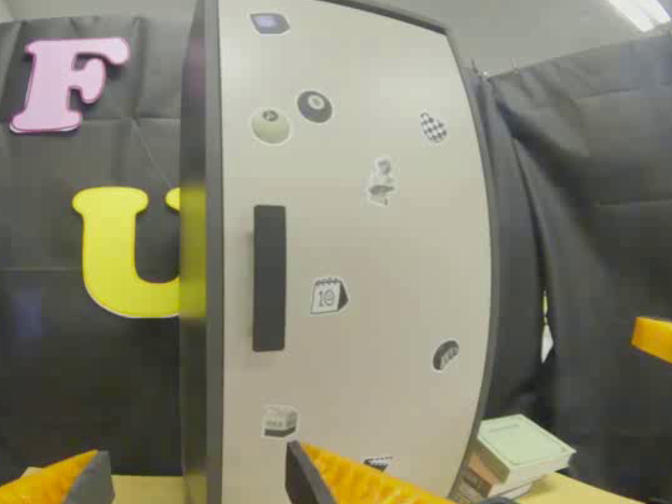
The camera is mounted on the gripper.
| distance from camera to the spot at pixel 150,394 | 0.738 metres. |
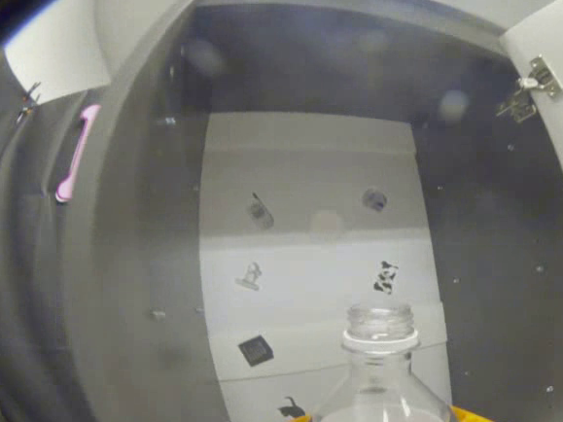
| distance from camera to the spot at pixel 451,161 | 0.422 metres. |
